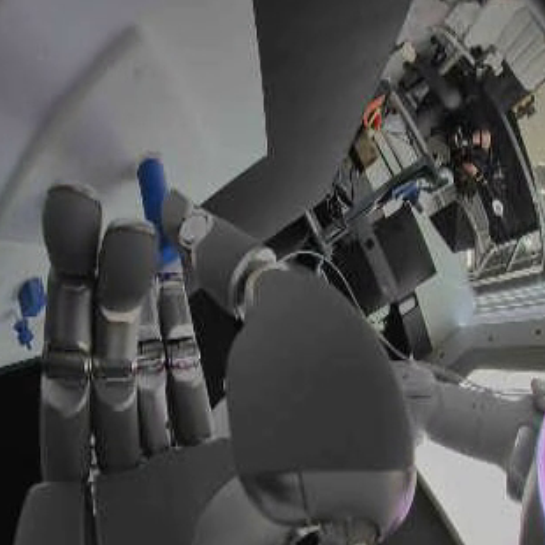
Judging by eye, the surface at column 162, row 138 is 4.6 in from the camera.
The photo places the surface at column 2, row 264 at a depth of 3.2 in.
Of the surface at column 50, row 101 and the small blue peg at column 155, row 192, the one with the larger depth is the small blue peg at column 155, row 192.
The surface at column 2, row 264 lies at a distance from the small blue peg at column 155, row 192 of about 4.3 in.
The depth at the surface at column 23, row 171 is 2.5 in.
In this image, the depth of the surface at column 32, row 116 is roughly 2.1 in.
